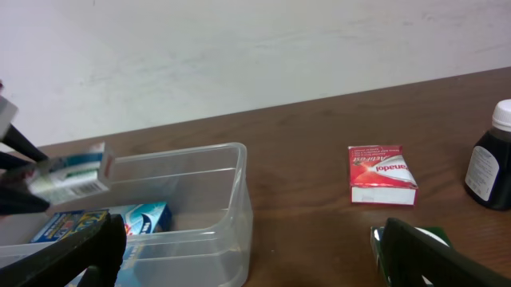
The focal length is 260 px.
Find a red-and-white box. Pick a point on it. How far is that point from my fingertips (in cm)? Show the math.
Where the fingertips would meet: at (252, 237), depth ≈ 9.5 cm
Red-and-white box: at (382, 182), depth ≈ 29.4 cm
Forward = object depth − fingertip depth = 29.4 − 9.5 = 19.9 cm
Right of the fingertips ≈ 14.7 cm
Down from the fingertips ≈ 1.1 cm
Straight-line distance = √(forward² + right² + down²) = √(19.9² + 14.7² + 1.1²) = 24.8 cm
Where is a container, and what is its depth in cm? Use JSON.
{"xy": [196, 255], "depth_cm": 20.4}
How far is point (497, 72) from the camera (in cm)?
54.6
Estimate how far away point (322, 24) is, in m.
0.528
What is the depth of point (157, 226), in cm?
30.2
